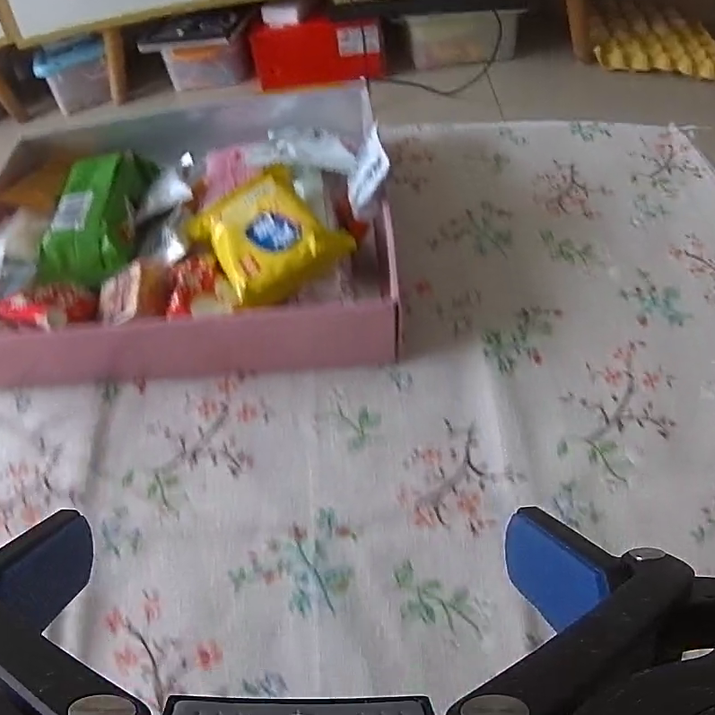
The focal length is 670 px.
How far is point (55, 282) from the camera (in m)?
0.359
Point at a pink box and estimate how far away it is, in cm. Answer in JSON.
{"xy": [316, 336], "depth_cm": 30.9}
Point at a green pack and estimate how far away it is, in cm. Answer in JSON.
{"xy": [86, 248], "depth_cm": 35.3}
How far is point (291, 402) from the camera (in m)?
0.321
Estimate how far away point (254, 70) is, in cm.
117.0
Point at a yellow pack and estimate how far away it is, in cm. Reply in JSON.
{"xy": [271, 243], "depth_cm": 32.0}
